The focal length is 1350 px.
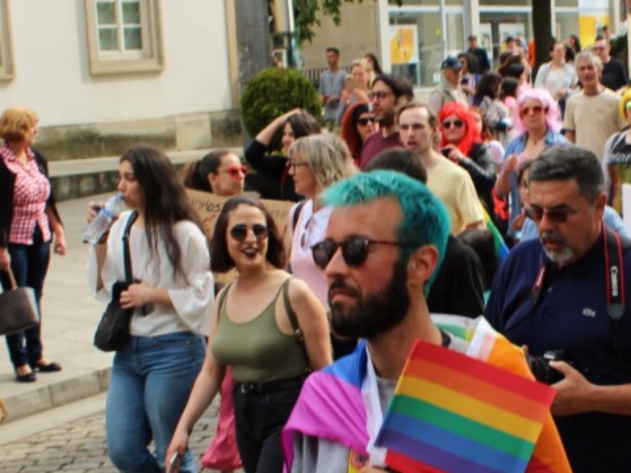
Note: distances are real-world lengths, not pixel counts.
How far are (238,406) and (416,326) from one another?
8.58 ft

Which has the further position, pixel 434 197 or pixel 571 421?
pixel 571 421

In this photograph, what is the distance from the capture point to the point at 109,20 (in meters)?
24.8

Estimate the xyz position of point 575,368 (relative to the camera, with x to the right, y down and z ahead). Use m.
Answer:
(0.74, 0.38, 3.81)

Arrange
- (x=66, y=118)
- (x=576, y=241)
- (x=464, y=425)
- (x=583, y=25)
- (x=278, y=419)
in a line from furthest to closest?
(x=583, y=25), (x=66, y=118), (x=278, y=419), (x=576, y=241), (x=464, y=425)

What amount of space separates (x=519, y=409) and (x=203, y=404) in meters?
2.90

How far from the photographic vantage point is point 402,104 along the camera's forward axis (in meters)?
8.89

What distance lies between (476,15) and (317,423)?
3699cm

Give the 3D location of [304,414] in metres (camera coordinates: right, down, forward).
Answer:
(-0.02, 0.36, 2.72)

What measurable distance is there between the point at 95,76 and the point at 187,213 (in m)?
18.6

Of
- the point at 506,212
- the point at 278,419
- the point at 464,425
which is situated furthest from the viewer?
the point at 506,212

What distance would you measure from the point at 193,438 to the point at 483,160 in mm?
2883

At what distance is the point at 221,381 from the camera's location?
17.6 feet

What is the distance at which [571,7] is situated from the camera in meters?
43.7

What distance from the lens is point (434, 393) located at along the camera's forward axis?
245 centimetres

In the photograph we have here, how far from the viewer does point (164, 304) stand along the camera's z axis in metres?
6.08

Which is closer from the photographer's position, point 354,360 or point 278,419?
point 354,360

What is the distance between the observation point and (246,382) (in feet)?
16.8

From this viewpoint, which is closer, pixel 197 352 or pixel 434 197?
pixel 434 197

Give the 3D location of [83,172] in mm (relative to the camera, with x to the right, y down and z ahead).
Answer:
(-3673, -1005, 22102)

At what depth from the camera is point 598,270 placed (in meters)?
3.90

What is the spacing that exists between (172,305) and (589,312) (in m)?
2.60

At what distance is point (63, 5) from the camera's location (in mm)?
23891
